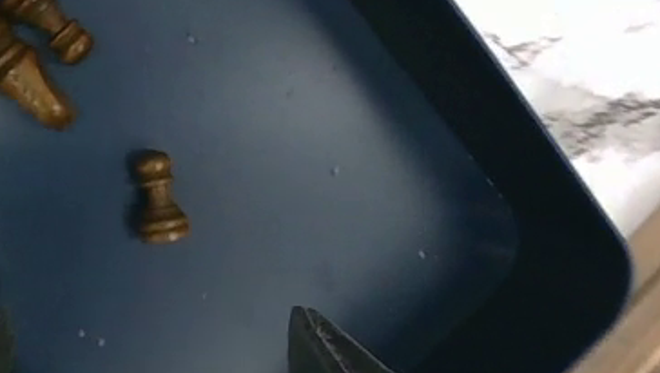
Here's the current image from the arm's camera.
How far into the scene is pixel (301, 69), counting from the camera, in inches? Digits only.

10.1

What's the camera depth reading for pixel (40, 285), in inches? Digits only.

9.2

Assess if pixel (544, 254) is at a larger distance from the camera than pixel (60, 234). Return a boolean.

True

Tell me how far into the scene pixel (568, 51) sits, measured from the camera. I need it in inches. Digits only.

11.5

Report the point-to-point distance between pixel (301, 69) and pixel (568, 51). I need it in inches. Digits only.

3.8

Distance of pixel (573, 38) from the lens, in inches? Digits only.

11.5

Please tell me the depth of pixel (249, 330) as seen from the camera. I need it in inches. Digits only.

10.3

